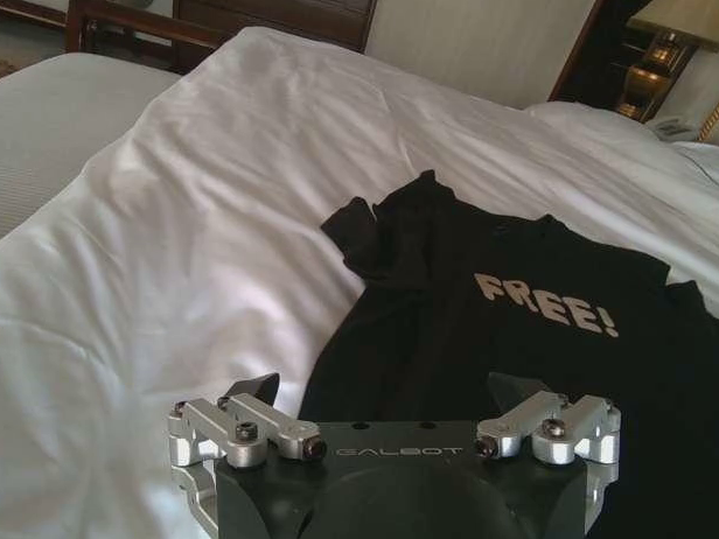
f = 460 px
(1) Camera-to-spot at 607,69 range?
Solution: Depth: 329.2 cm.
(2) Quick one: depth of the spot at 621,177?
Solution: It's 113.1 cm away.
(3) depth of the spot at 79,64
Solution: Estimated at 128.5 cm.
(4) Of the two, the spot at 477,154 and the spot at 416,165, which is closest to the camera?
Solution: It looks like the spot at 416,165 is nearer.
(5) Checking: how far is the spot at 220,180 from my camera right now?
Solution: 52.4 cm.
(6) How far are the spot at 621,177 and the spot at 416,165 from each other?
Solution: Just about 66.2 cm.
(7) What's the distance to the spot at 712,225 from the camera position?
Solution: Maybe 95.8 cm.
